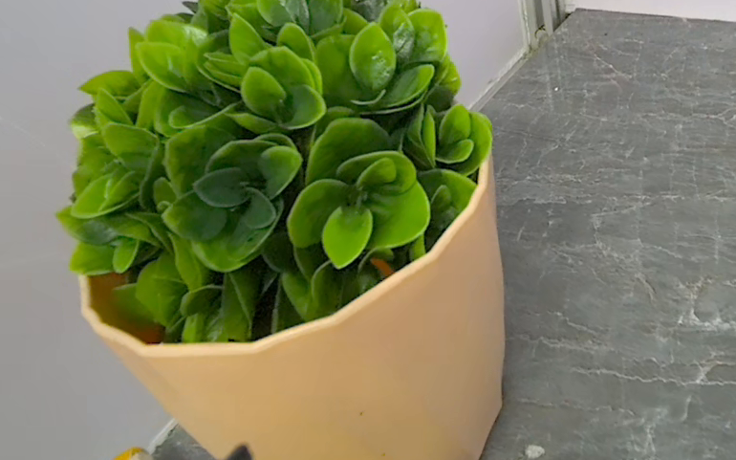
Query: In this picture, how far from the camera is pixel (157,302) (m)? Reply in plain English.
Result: The estimated depth of pixel (157,302) from the camera is 0.232 m.
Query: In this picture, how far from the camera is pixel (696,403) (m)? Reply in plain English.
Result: The estimated depth of pixel (696,403) from the camera is 0.263 m.
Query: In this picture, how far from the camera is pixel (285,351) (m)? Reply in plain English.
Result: The estimated depth of pixel (285,351) from the camera is 0.192 m.
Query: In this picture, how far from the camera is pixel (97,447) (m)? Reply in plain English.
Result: The estimated depth of pixel (97,447) from the camera is 0.390 m.
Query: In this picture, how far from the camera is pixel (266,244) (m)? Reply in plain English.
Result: The estimated depth of pixel (266,244) from the camera is 0.210 m.
